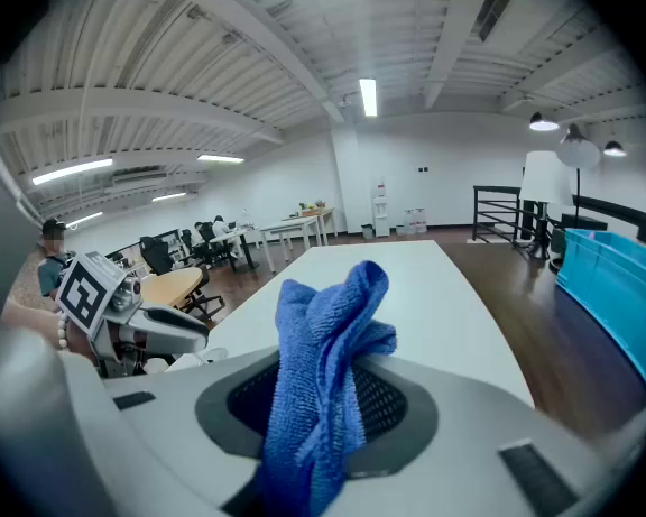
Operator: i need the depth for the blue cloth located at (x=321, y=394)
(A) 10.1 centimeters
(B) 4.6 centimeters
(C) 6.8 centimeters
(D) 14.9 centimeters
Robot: C
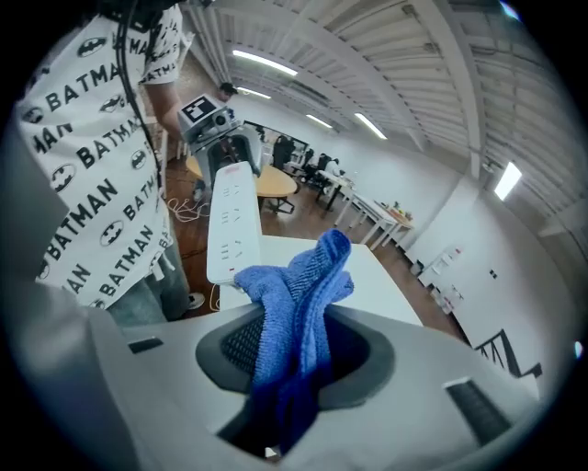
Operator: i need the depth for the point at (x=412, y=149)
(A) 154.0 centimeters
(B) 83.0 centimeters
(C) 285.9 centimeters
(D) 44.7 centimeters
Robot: C
